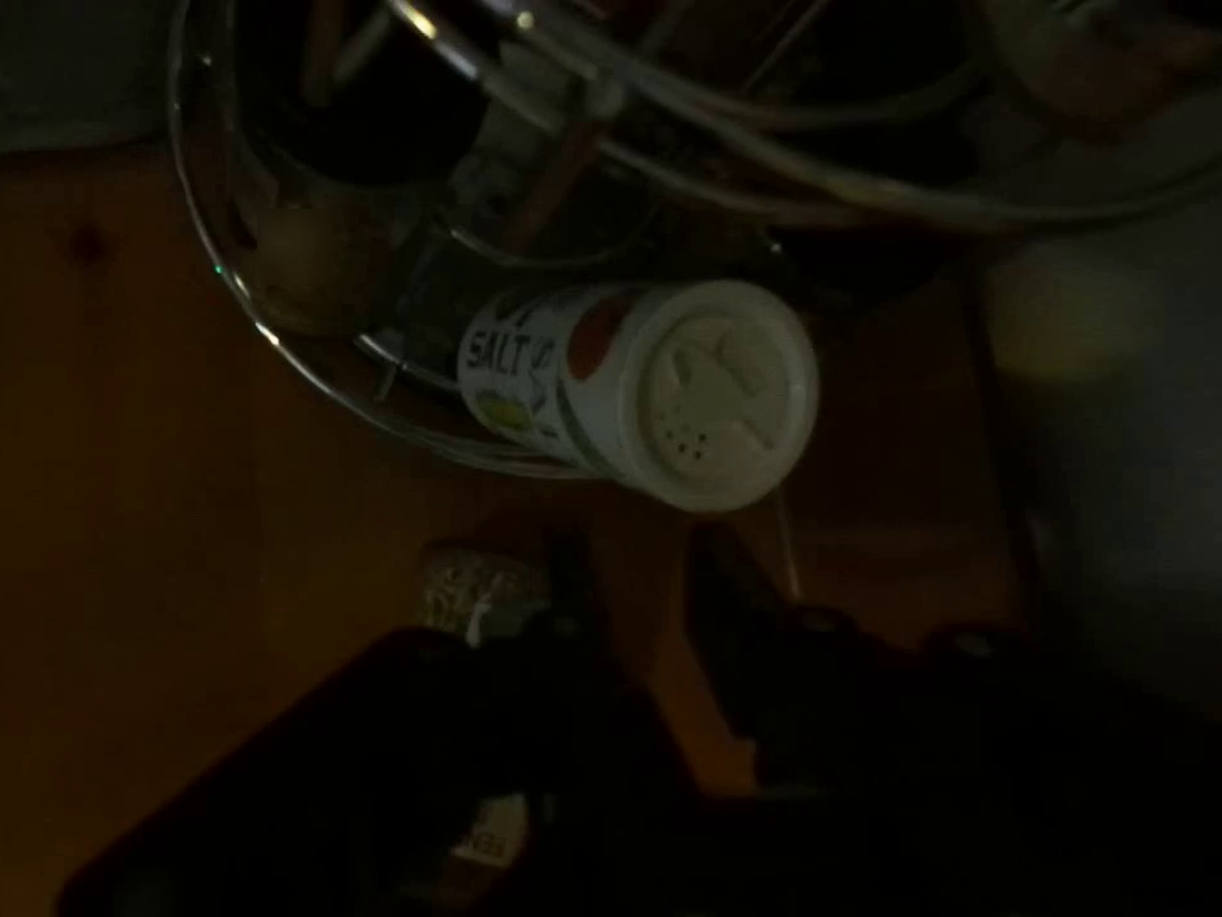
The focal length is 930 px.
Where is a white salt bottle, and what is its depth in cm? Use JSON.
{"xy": [535, 371], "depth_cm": 18.7}
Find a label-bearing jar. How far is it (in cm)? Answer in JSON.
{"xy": [484, 591], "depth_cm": 21.3}
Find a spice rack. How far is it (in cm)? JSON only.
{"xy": [369, 414], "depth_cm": 22.5}
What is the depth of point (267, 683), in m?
0.231
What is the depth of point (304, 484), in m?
0.244
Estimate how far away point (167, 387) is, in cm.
24.0
